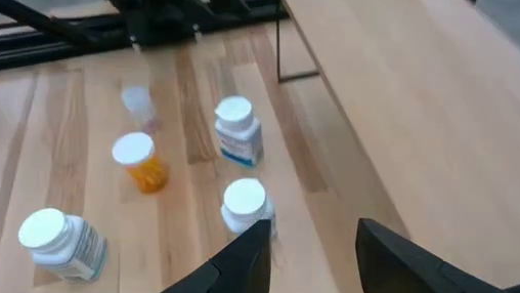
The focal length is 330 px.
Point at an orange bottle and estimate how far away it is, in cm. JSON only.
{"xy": [132, 151], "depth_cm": 36.5}
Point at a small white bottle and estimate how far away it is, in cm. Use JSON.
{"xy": [61, 241], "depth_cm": 29.6}
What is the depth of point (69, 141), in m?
0.462
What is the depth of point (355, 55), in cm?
32.0
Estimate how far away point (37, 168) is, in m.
0.436
